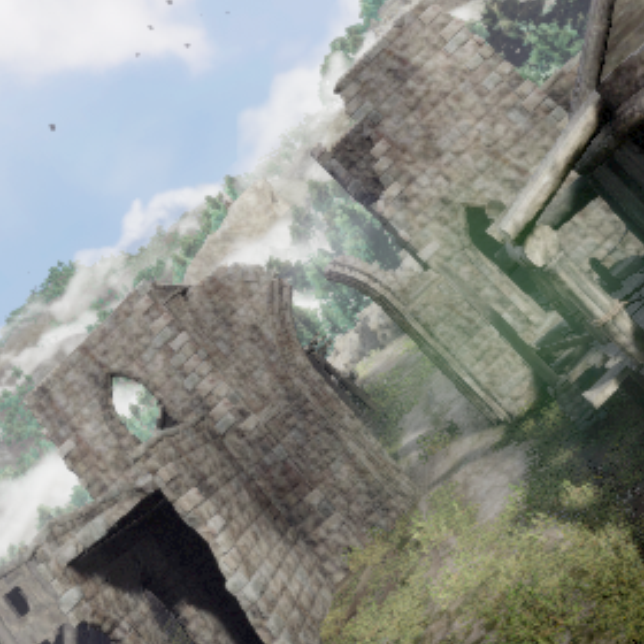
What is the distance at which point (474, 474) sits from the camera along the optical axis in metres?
21.2

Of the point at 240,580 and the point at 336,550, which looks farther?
the point at 336,550

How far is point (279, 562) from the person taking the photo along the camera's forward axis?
20.9 m

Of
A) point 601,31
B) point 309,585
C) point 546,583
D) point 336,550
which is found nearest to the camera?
point 546,583

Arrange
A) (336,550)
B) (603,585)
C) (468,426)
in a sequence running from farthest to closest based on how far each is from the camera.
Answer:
1. (468,426)
2. (336,550)
3. (603,585)

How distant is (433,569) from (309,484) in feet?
19.6

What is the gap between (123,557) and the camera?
20.9m

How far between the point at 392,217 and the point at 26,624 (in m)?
19.5

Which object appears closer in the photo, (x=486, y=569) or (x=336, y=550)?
(x=486, y=569)

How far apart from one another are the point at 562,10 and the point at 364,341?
1505 inches

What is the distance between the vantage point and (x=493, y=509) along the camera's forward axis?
18.3 m

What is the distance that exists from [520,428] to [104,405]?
12746mm

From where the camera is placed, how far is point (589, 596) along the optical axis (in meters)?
12.6

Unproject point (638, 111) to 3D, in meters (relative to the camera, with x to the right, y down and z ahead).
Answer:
(4.08, -2.83, 9.98)

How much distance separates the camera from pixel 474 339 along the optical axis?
22987 millimetres

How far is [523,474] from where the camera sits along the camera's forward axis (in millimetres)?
18409

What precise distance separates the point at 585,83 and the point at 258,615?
1374cm

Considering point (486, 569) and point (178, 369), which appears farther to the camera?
point (178, 369)

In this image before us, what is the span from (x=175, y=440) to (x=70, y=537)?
3.63 metres

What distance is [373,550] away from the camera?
74.0 ft

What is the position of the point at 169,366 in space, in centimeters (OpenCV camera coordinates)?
(-507, 134, 2394)

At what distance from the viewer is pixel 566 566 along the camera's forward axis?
13706 millimetres

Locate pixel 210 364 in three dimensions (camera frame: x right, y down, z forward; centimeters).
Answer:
(-367, 123, 2370)
